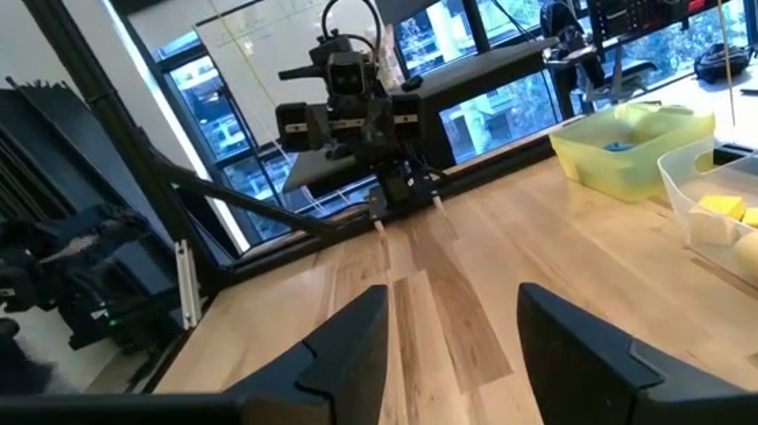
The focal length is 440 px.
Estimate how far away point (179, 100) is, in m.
3.296
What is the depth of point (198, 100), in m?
3.303
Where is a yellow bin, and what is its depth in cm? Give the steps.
Location: (590, 168)
Opposite edges: (567, 176), (713, 120)
Span in the image = sqrt((713 - 567)^2 + (176 - 120)^2) = 156 px
Actual span ≈ 18.7 cm
Distance from the camera = focal length * actual span / span in the image = 440 * 18.7 / 156 = 52.7 cm
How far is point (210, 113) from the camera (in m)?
3.341
